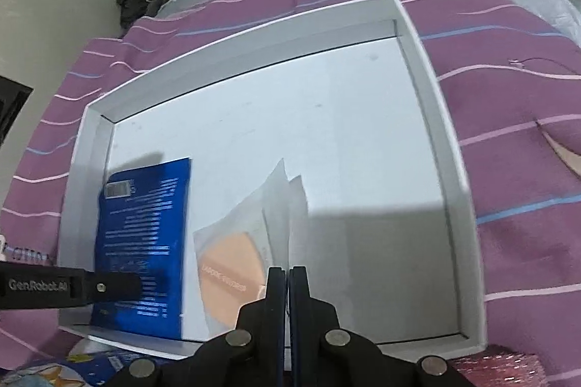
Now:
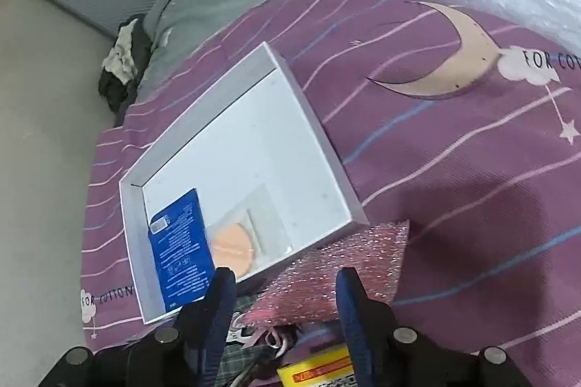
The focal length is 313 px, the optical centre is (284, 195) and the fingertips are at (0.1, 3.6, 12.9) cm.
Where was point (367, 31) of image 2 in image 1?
[528, 58]
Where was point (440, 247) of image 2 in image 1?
out of view
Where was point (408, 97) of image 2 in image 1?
[574, 176]
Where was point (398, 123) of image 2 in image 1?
[557, 206]
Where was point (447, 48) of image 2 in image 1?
out of view
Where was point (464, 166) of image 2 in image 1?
out of view
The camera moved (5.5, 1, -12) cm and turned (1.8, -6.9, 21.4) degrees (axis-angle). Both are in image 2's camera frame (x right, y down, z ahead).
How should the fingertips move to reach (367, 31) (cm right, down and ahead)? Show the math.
In image 1: (528, 58)
Lens distortion: too large to triangulate
Estimated depth ~ 24.2 cm
Right of the camera ~ 7.2 cm
Down from the camera ~ -14.5 cm
From the fingertips = (right, down, depth) - fingertips = (7.2, -14.5, 24.2) - (0.1, 3.6, 12.9) = (7.1, -18.1, 11.3) cm
Would the fingertips close on that exact spot? no
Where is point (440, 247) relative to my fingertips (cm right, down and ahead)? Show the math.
In image 1: out of view, so can't triangulate
Estimated depth ~ 16.9 cm
Right of the camera ~ 9.3 cm
Down from the camera ~ 3.1 cm
From the fingertips = (right, down, depth) - fingertips = (9.3, 3.1, 16.9) - (0.1, 3.6, 12.9) = (9.2, -0.5, 4.0) cm
Would the fingertips close on that exact spot? no
